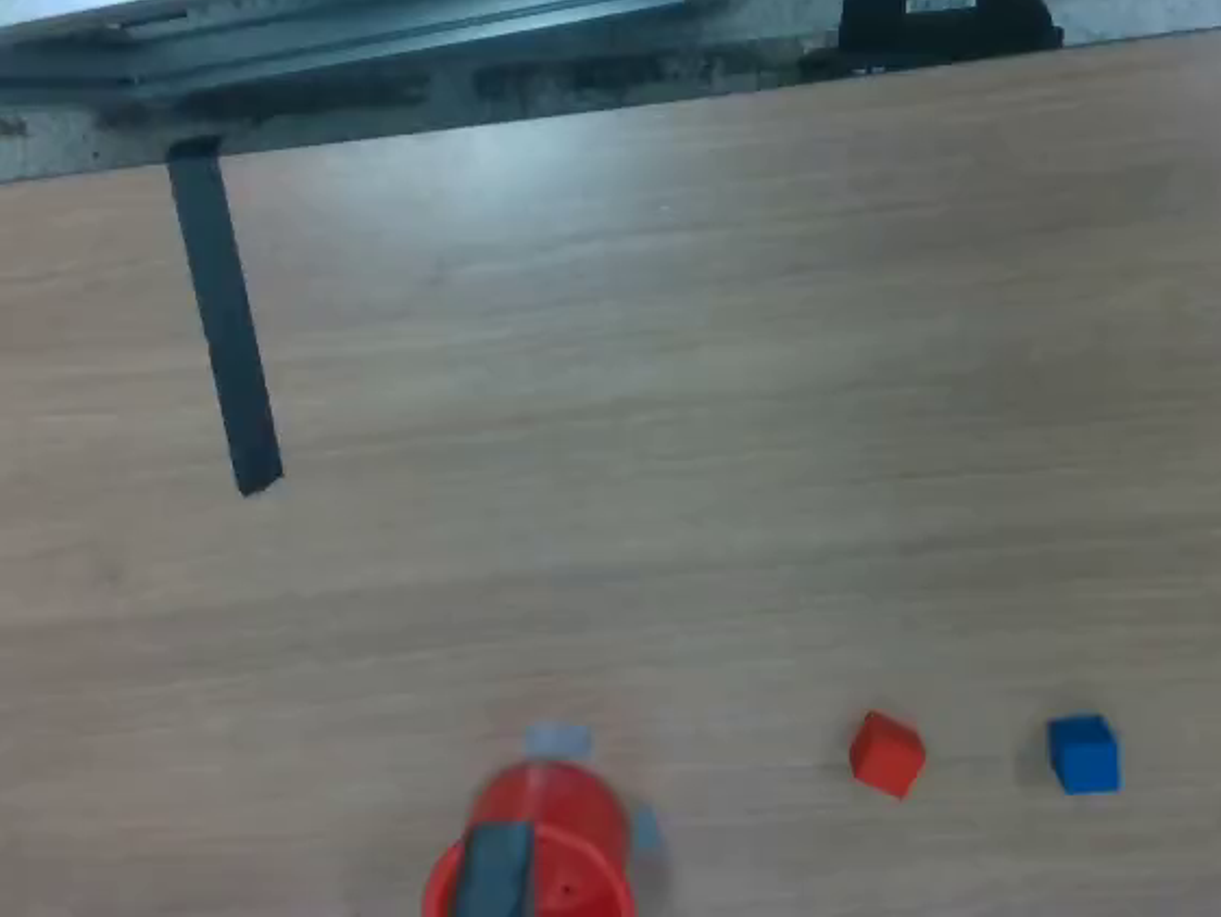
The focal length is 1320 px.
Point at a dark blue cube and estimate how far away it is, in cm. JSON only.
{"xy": [1085, 755], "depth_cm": 61.5}
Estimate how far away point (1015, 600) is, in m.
0.626
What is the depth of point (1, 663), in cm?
66.1
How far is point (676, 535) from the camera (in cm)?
62.8
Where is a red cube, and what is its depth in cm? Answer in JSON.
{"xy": [887, 752], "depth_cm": 62.0}
